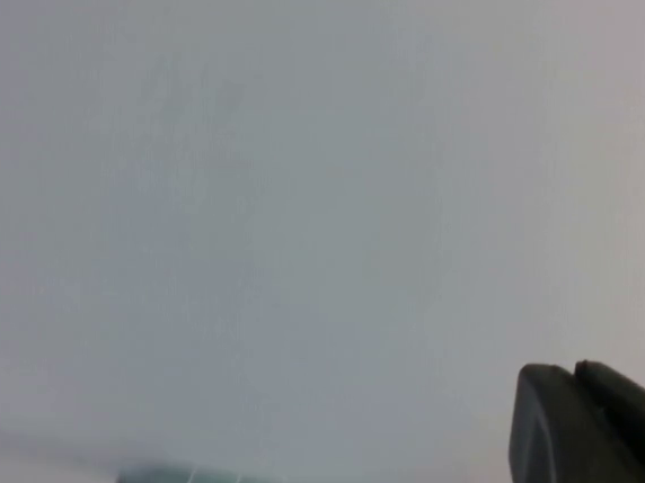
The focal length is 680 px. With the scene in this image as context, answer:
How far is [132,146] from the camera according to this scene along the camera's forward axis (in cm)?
56.4

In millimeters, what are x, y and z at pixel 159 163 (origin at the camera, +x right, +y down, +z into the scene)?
(-135, -65, 569)

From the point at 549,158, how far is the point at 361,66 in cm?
16.3

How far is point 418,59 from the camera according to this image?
513 millimetres

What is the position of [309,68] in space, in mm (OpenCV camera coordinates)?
(-10, -132, 522)

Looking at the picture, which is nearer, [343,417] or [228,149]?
[228,149]

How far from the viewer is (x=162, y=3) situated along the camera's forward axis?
511 millimetres

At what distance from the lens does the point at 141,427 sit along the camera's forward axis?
72.0 centimetres

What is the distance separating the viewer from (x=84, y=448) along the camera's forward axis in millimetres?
734

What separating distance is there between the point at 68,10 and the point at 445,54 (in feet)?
0.938

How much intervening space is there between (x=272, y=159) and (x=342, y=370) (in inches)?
8.74

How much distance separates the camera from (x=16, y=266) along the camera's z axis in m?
0.628

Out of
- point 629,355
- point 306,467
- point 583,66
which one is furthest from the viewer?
point 306,467

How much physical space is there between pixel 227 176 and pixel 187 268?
0.100 m

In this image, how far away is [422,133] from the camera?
0.537 meters

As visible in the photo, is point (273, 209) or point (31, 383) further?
point (31, 383)

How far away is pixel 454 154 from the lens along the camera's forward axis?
543 millimetres

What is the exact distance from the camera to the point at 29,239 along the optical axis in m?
0.614

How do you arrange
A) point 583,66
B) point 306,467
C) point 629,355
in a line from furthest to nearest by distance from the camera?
point 306,467 > point 629,355 > point 583,66

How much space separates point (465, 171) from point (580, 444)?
0.476m

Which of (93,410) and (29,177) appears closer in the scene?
(29,177)

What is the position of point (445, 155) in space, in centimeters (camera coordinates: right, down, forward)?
(9.8, -6.8, 54.4)

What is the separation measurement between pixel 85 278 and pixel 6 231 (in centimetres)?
8.0
